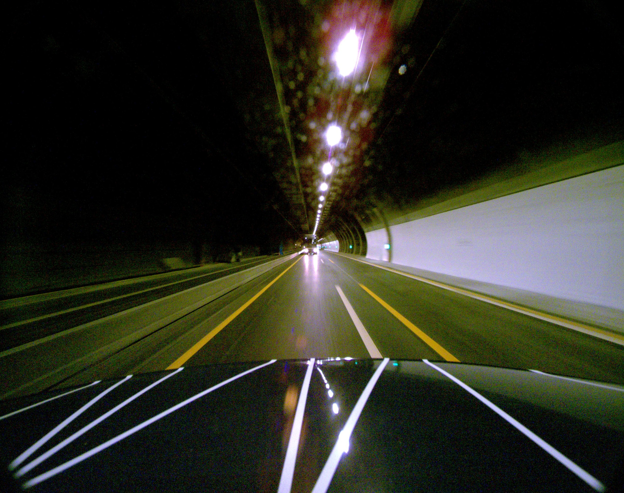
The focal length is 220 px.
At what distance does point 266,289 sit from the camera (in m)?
8.64

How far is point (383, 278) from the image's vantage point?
1102 cm

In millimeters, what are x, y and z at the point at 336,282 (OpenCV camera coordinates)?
(1066, 1543, 10079)

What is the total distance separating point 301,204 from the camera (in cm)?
2438

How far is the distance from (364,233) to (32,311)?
91.8 feet

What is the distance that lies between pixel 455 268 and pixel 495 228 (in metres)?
2.68

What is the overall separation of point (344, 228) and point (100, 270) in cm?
3145

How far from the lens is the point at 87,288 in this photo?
895cm

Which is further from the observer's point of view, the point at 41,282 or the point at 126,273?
the point at 126,273

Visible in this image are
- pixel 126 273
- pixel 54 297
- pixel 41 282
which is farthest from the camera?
pixel 126 273

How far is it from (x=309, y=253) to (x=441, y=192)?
35.1 m

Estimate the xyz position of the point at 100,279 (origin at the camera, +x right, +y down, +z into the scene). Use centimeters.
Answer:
(-1011, 144, 1043)

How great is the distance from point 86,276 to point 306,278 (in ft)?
32.7

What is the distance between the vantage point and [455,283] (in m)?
8.89

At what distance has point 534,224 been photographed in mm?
6295

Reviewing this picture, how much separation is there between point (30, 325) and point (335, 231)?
47.4 meters

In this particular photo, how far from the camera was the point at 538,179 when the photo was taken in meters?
5.85

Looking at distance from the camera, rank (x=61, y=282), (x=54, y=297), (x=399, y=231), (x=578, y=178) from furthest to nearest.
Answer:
(x=399, y=231), (x=61, y=282), (x=54, y=297), (x=578, y=178)

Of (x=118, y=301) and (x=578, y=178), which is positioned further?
(x=118, y=301)

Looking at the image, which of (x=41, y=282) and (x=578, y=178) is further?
(x=41, y=282)

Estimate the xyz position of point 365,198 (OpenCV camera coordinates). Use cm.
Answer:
(437, -418, 1831)

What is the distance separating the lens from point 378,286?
8784mm

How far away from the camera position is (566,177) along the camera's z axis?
5.23 m
